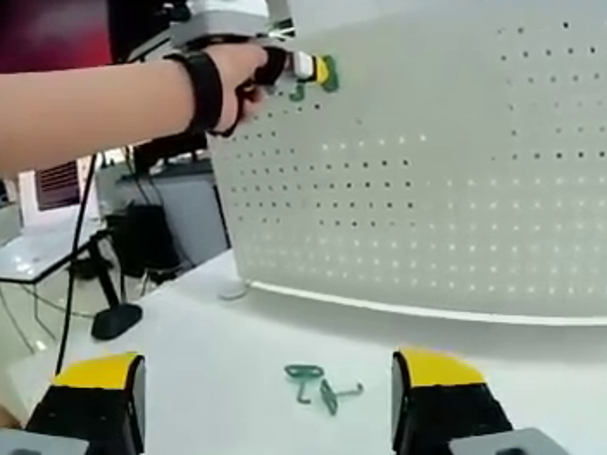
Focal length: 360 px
Q: How far into the scene is the spot at pixel x=164, y=128, counting from the camera? Answer in a sentence.
A: The scene depth at the spot at pixel x=164, y=128 is 8.5 inches.
Q: Estimate the camera's range to the spot at pixel x=287, y=69. Answer in a sentence.
A: From where the picture was taken, the spot at pixel x=287, y=69 is about 12.2 inches away.
Q: Checking: how far is the spot at pixel x=559, y=78 from my camera right now? Answer in a sentence.
A: The scene depth at the spot at pixel x=559, y=78 is 10.7 inches.
Q: Estimate the camera's range to the spot at pixel x=466, y=73. Answer in a sentence.
A: The z-distance from the camera to the spot at pixel x=466, y=73 is 12.8 inches.
